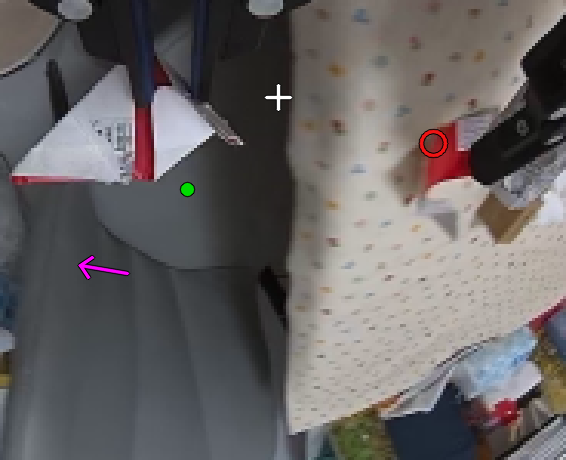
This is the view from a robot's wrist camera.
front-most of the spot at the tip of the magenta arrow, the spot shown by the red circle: The spot shown by the red circle
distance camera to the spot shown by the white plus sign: 55.1 cm
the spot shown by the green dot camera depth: 60.5 cm
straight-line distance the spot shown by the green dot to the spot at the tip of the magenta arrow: 19.6 cm
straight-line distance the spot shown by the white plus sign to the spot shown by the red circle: 33.5 cm
